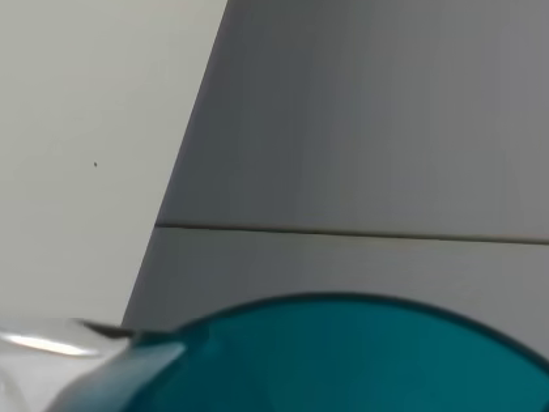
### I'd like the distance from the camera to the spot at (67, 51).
309 mm from the camera.

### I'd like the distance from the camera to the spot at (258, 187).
477 mm from the camera.

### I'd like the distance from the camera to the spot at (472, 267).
405 mm from the camera.

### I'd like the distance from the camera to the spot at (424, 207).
429 mm from the camera.

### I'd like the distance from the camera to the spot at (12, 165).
289 mm from the camera.

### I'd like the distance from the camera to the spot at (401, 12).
485 mm from the camera.

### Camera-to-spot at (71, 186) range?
I'd estimate 314 mm.

